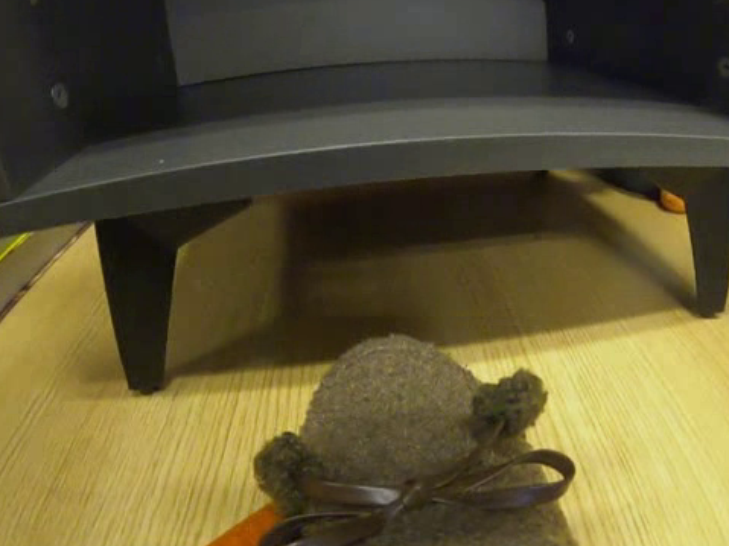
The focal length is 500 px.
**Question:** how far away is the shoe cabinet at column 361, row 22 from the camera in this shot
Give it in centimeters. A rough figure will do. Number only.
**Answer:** 37

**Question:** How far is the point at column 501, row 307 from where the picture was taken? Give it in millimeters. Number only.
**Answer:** 262

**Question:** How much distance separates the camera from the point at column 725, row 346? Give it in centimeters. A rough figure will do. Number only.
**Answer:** 21

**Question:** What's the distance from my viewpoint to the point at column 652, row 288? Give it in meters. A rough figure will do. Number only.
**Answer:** 0.26

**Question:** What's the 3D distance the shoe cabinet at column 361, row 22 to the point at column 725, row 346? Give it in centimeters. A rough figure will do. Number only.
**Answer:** 38

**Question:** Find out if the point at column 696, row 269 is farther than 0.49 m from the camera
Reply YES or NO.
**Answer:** NO

